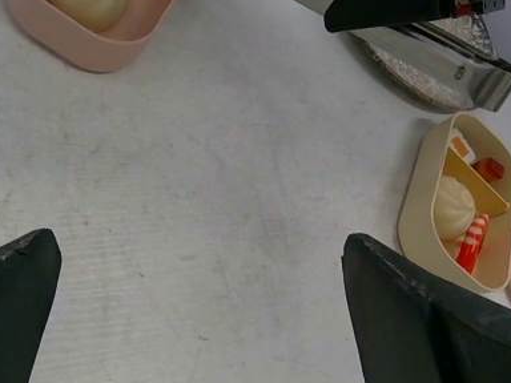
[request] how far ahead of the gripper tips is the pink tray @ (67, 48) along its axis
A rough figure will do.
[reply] I'd say 21 cm.
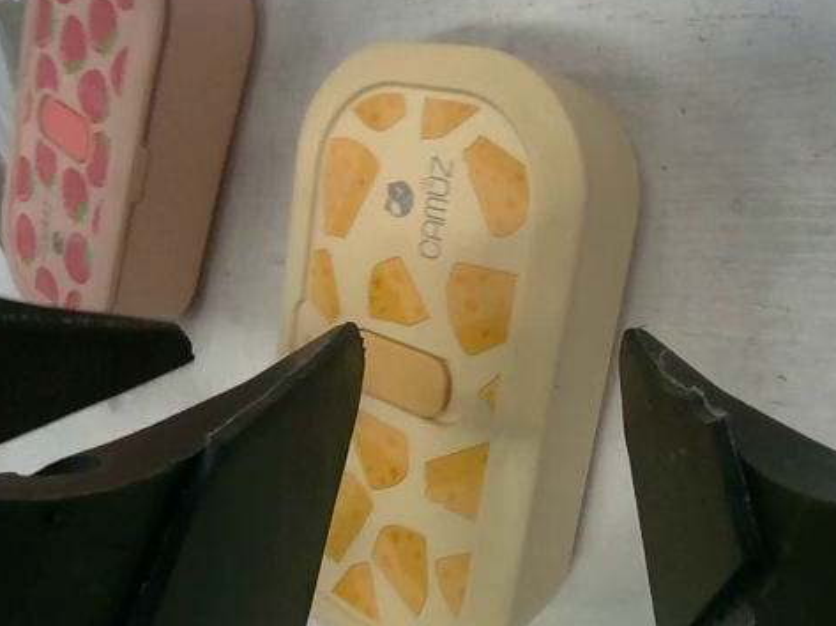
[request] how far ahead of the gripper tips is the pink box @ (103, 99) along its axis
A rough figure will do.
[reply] I'd say 15 cm.
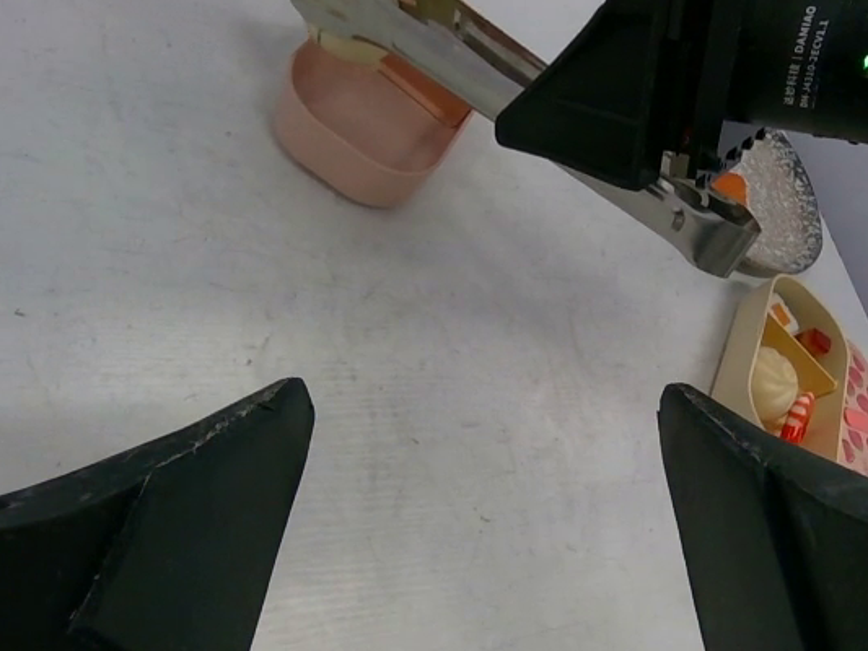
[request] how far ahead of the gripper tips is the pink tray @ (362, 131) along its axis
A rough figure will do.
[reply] I'd say 28 cm.
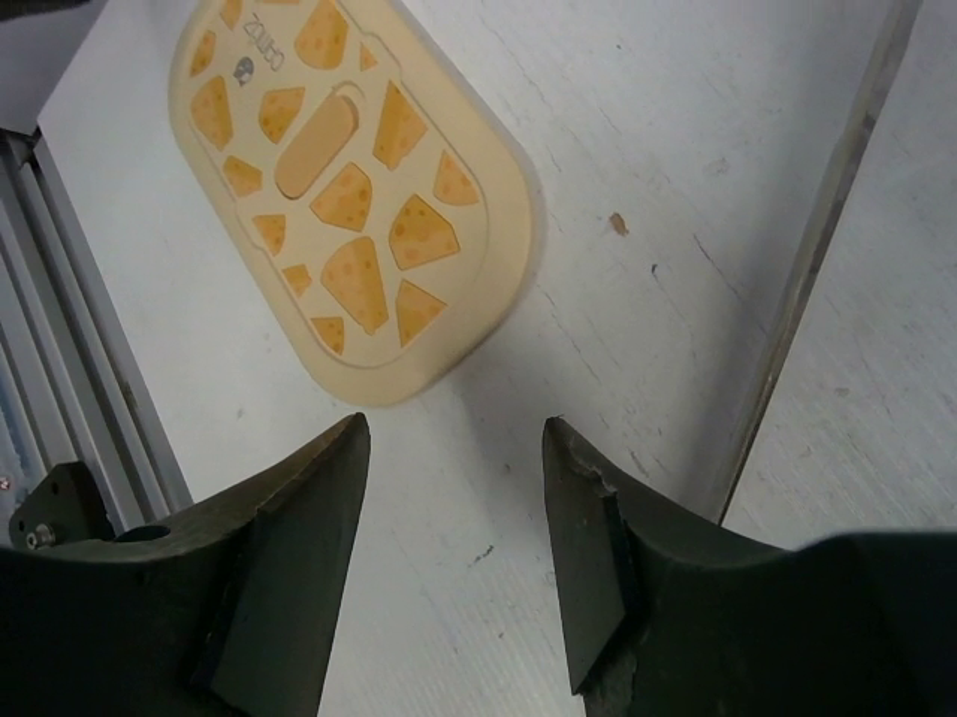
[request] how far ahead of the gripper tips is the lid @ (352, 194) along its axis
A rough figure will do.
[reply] I'd say 9 cm.
